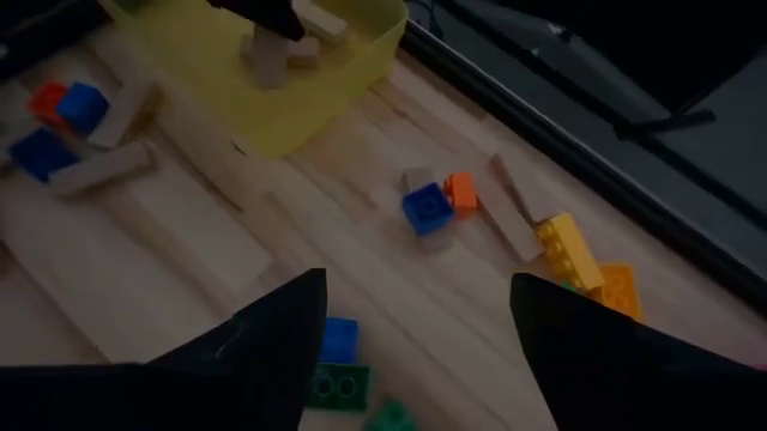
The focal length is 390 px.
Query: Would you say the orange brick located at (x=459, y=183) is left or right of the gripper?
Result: Right
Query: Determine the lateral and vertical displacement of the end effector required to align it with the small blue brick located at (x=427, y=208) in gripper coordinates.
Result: Right 2.1 centimeters and down 4.9 centimeters
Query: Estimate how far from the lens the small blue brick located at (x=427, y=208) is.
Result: Approximately 31.8 centimeters
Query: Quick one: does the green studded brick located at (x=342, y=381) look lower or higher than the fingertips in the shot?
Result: Lower
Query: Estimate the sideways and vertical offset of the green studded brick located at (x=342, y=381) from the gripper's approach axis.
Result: Left 4.3 centimeters and down 14.9 centimeters
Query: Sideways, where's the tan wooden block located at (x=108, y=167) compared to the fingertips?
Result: Left 24.7 centimeters
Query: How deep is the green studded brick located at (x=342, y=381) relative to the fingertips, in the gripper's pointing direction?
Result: Approximately 12.1 centimeters
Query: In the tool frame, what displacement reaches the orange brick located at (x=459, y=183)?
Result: Right 5.0 centimeters, down 3.4 centimeters and forward 22.6 centimeters
